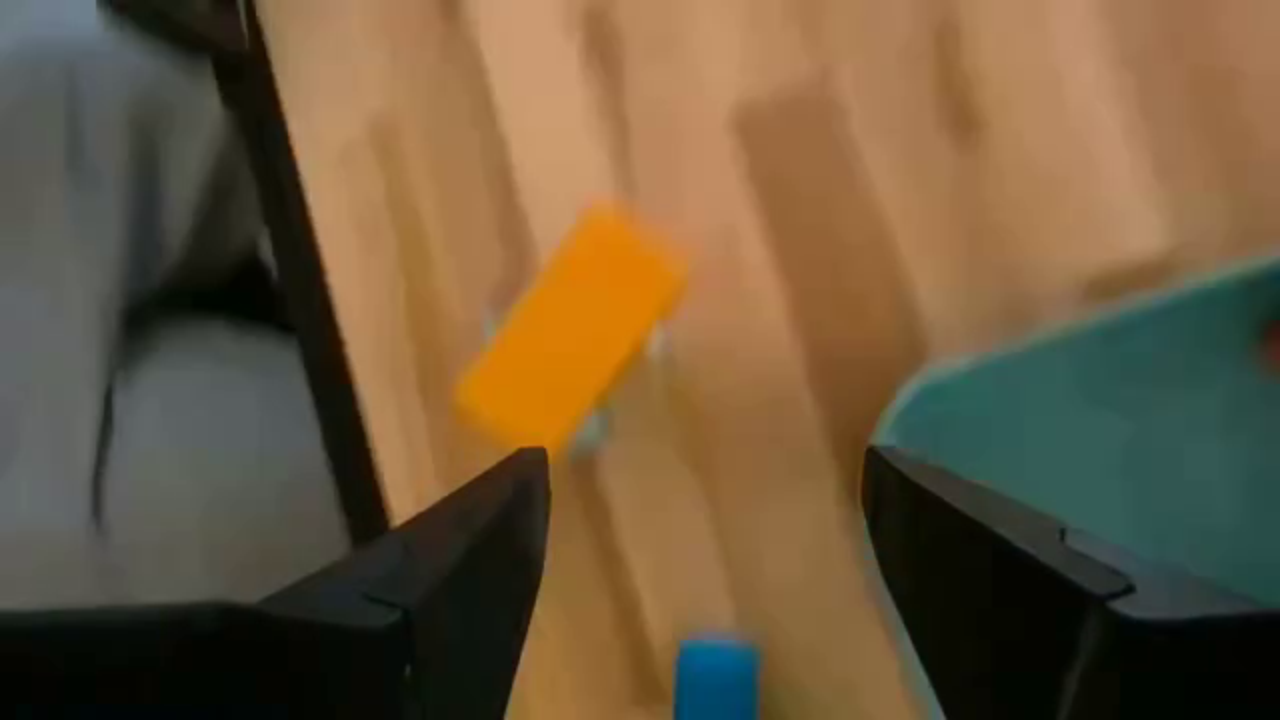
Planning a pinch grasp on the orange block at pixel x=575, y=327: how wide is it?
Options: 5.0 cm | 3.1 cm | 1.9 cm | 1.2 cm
3.1 cm
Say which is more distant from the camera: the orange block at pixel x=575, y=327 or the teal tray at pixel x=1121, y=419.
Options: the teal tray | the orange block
the teal tray
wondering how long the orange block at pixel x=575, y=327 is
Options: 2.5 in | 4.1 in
2.5 in
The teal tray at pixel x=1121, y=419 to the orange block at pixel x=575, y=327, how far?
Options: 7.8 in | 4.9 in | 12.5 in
7.8 in
